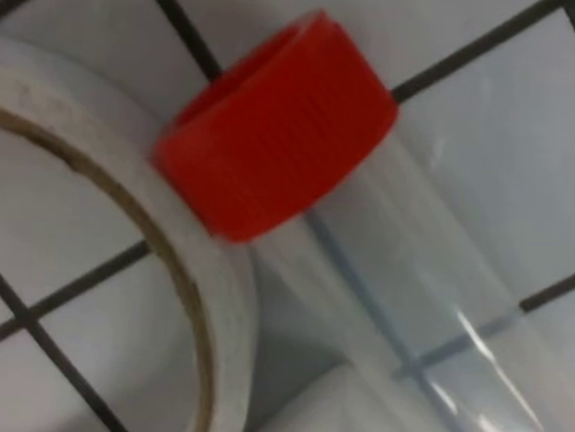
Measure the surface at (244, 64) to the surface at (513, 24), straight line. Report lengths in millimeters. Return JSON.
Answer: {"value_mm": 39}
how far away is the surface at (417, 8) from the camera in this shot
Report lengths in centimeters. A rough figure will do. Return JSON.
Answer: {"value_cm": 14}
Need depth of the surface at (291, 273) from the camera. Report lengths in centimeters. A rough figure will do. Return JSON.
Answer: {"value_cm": 15}
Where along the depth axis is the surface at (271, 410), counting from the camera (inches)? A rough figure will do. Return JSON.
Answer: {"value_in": 6}
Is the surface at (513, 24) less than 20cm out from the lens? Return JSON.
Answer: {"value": true}
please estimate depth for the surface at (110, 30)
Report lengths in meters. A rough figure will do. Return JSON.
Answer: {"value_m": 0.14}
